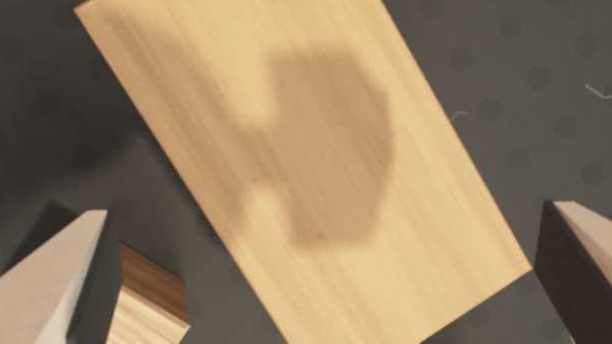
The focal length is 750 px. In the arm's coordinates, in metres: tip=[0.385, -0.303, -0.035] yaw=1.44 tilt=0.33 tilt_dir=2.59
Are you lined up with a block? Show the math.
Block: at (306, 126)
Spot straight below the gripper: (280, 179)
Offset right in the image ≈ 0.006 m
Offset up in the image ≈ 0.012 m
Image right, in the arm's axes = (cos(yaw), sin(yaw)) = (cos(1.44), sin(1.44)) = (0.130, 0.991)
Image up, in the arm's axes = (-sin(yaw), cos(yaw)) = (-0.991, 0.130)
Move = offset right * image right + offset up * image up = 0.006 * (0.130, 0.991) + 0.012 * (-0.991, 0.130) = (-0.011, 0.008) m
Target = tip + move = (0.385, -0.303) + (-0.011, 0.008) = (0.374, -0.295) m
Length of the move = sqrt((-0.011)^2 + 0.008^2) = 0.014 m
Lined up (within 0.02 m)? 0.014 < 0.02, so yes
